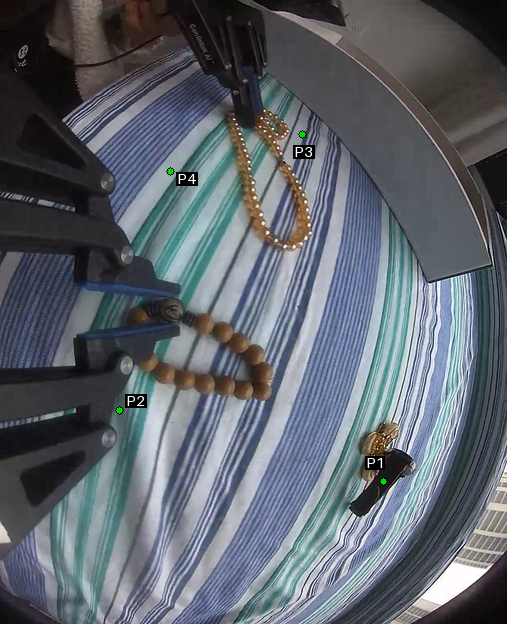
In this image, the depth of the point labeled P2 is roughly 11.5 cm.
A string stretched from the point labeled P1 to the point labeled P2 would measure 22.3 cm.
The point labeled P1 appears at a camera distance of 14.3 cm.
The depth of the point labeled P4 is 14.4 cm.
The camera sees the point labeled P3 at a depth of 19.7 cm.
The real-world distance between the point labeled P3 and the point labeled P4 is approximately 15.3 cm.
